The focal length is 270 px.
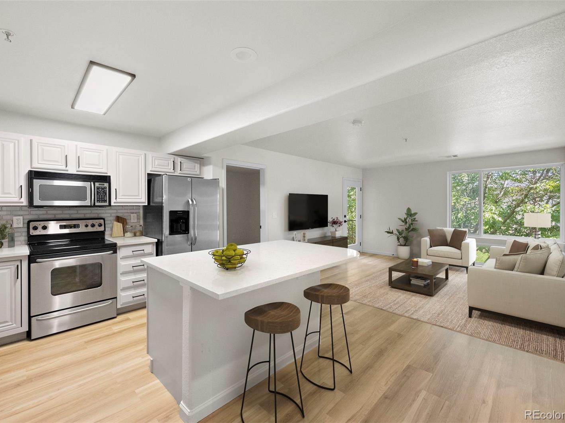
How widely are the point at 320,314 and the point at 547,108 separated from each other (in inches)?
130

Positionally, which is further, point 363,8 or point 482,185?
point 482,185

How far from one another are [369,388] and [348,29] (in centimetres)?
243

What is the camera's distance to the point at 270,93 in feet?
7.68

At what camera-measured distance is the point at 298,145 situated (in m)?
4.74

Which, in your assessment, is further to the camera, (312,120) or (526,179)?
(526,179)

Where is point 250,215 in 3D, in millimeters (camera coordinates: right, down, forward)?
(-837, 96, 6903)

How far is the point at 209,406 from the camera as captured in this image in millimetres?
1755

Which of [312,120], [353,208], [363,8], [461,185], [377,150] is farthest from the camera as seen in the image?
[353,208]

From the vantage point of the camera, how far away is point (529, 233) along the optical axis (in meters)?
5.68

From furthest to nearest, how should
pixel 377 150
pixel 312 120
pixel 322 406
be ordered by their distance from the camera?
pixel 377 150, pixel 312 120, pixel 322 406

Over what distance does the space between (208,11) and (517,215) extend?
6.81 meters

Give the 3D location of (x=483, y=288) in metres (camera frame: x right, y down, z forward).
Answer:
(2.37, 0.91, 3.32)

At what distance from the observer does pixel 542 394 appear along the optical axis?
2.04m

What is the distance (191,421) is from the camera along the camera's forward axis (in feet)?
5.45

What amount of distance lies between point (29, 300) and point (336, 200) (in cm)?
600

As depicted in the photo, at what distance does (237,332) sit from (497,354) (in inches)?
94.8

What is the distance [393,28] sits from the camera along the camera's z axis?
1.60 m

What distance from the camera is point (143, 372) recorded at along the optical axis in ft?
7.15

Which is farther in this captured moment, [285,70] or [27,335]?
[27,335]

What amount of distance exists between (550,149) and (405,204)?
2768 millimetres

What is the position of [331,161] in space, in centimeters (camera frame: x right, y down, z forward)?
(114, -119, 653)

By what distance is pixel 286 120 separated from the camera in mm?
2406
